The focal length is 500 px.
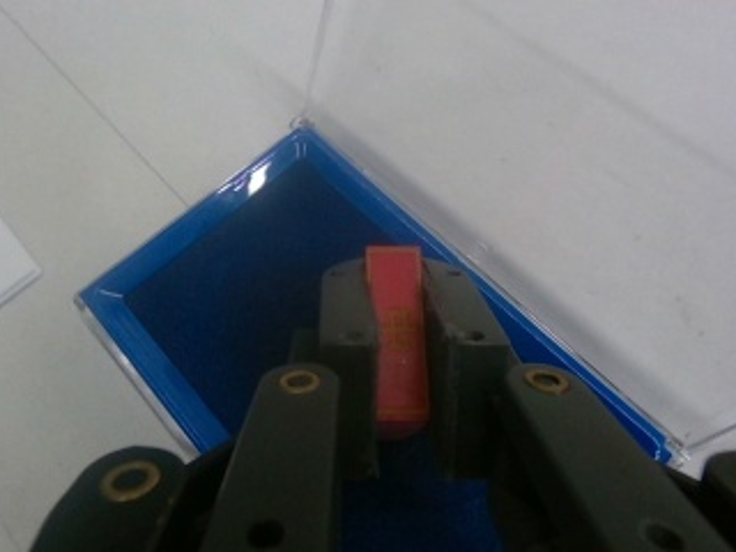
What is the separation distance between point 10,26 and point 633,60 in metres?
0.244

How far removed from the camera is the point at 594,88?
182 mm

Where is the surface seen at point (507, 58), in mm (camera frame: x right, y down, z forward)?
(51, -81, 188)

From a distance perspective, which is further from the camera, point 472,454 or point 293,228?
point 293,228

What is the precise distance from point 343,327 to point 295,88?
0.128m

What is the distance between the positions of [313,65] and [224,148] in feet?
0.158

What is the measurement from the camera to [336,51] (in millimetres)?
190

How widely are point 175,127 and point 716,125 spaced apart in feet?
0.617

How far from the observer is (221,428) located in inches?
4.71

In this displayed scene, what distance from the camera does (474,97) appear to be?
7.09 inches

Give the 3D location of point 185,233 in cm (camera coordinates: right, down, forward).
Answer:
(-5.2, -1.2, 13.9)

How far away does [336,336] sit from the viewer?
0.079 metres

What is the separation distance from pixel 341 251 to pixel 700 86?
0.147 m

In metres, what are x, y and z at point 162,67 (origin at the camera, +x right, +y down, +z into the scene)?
(-0.078, -0.079, 0.186)

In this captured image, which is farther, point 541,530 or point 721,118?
point 721,118

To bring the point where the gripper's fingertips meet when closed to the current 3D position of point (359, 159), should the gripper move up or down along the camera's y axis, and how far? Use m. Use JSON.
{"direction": "up", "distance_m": 0.046}

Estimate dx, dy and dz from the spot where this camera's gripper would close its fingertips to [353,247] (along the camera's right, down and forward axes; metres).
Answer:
(-0.008, -0.014, 0.027)

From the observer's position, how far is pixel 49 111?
0.582 feet

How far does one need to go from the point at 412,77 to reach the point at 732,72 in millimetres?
115

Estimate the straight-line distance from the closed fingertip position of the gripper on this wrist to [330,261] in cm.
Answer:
3.1

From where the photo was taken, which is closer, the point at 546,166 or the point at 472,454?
the point at 472,454

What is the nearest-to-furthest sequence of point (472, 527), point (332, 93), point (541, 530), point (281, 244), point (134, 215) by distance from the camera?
point (541, 530), point (472, 527), point (281, 244), point (134, 215), point (332, 93)

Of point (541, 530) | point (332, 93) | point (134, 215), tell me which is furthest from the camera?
point (332, 93)

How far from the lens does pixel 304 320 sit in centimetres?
13.0

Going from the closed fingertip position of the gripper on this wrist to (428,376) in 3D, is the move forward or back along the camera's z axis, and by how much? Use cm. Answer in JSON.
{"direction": "back", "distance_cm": 2.3}

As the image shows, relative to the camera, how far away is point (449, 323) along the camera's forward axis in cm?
8.1

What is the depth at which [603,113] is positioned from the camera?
0.178 m
